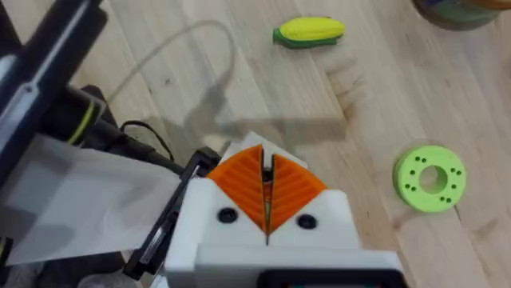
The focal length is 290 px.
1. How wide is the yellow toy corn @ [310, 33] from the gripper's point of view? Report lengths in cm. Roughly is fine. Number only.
4
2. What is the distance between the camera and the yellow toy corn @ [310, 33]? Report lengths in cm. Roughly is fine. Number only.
36
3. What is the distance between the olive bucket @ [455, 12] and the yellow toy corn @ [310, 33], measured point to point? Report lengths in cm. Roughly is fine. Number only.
17
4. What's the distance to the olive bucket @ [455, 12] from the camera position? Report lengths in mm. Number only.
347
